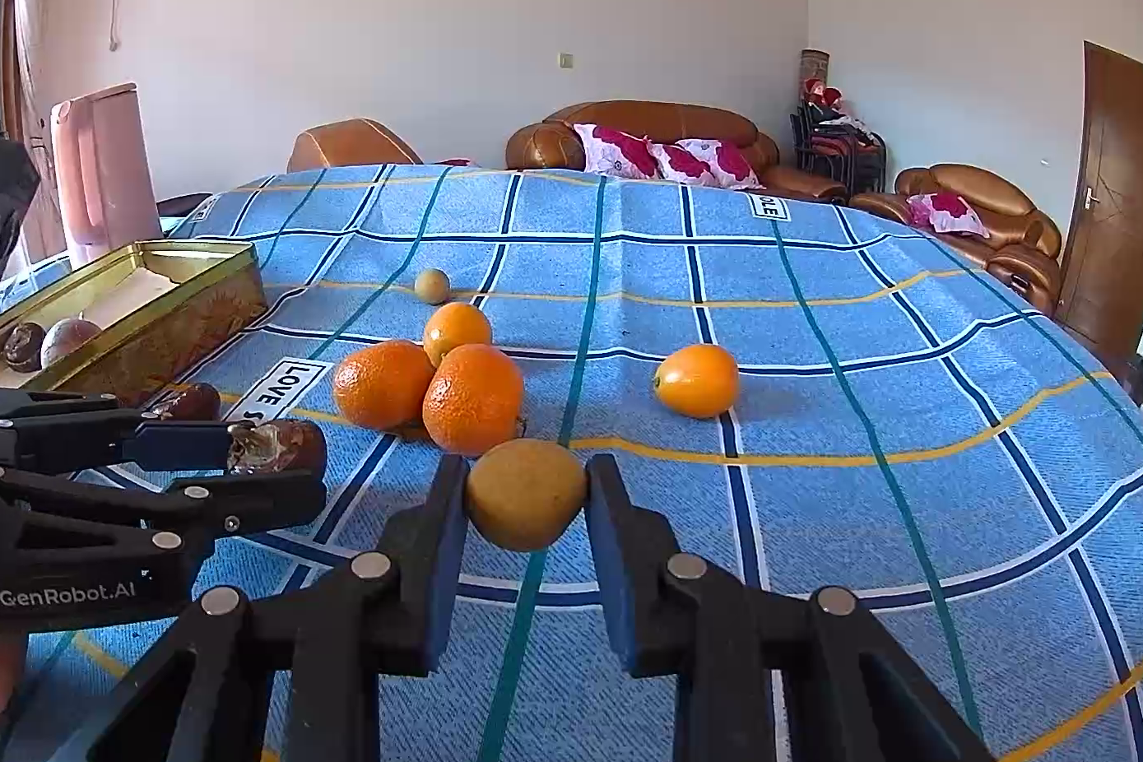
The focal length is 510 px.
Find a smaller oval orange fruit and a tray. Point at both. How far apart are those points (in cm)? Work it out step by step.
Smaller oval orange fruit: at (697, 379), depth ≈ 22.0 cm
Tray: at (135, 356), depth ≈ 23.4 cm
Difference in the image plane ≈ 30.8 cm
Depth difference = 23.4 - 22.0 = 1.4 cm
Distance = sqrt(difference in the image plane^2 + depth difference^2) = sqrt(30.8^2 + 1.4^2) = 30.8 cm
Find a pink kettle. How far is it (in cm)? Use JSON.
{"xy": [103, 178], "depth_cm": 40.1}
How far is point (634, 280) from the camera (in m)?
0.37
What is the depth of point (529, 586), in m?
0.15
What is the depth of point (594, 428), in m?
0.22
